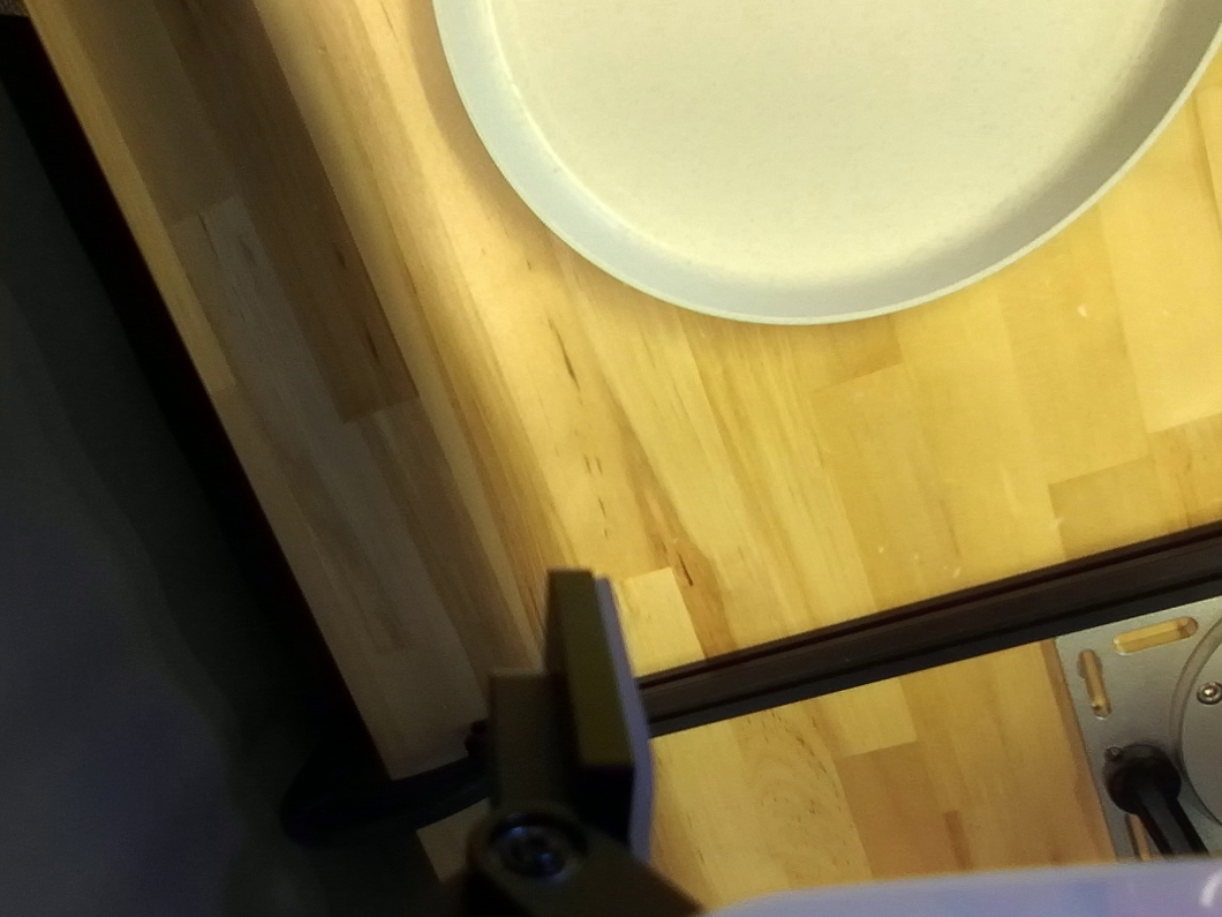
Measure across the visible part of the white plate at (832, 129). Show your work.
Real size ≈ 21.4 cm
Edges: (487, 148), (1147, 148)
Size in pixels = 1147 - 487 = 660 px
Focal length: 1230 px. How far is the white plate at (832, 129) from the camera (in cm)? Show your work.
Depth = focal length · real size / size in pixels = 1230 · 21.4 / 660 = 39.9 cm
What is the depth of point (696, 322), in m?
0.455
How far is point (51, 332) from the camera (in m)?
0.579
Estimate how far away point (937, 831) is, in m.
0.519
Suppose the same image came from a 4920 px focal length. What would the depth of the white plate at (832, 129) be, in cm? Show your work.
Depth = focal length · real size / size in pixels = 4920 · 21.4 / 660 = 159.5 cm
